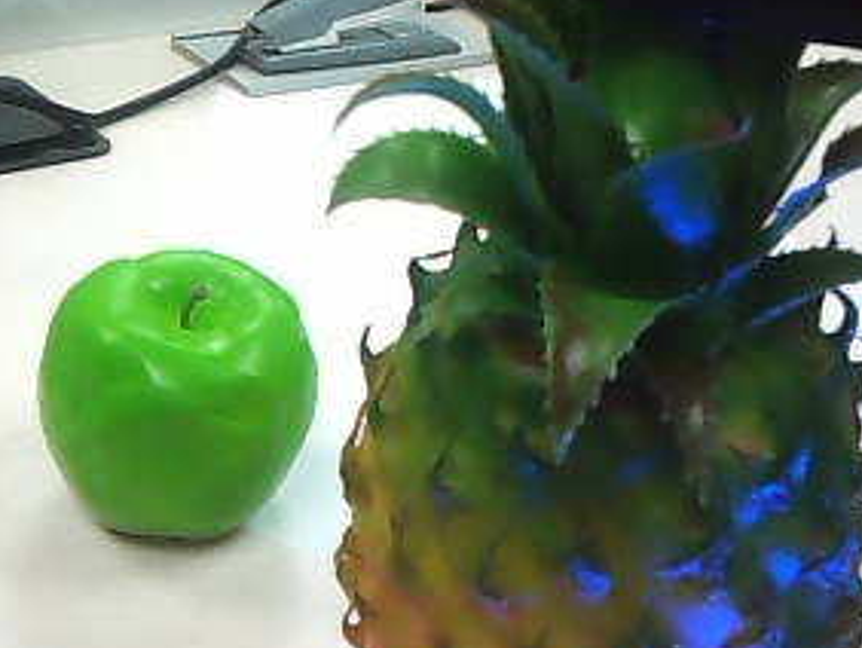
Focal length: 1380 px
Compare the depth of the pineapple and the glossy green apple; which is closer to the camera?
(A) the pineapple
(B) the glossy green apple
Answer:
(A)
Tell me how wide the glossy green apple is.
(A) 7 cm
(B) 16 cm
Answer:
(A)
